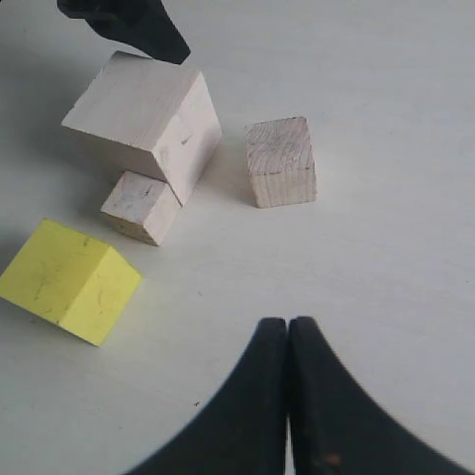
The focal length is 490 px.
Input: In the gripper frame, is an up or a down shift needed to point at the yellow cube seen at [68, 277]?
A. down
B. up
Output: A. down
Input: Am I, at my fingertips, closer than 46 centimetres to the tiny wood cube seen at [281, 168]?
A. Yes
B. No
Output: A. Yes
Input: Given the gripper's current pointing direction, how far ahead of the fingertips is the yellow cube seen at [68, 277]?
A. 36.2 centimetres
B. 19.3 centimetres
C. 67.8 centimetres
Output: B. 19.3 centimetres
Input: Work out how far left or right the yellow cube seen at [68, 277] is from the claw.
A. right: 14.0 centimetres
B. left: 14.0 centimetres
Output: B. left: 14.0 centimetres
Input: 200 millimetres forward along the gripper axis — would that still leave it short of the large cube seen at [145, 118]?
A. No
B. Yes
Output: B. Yes
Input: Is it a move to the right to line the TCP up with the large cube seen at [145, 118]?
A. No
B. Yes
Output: A. No
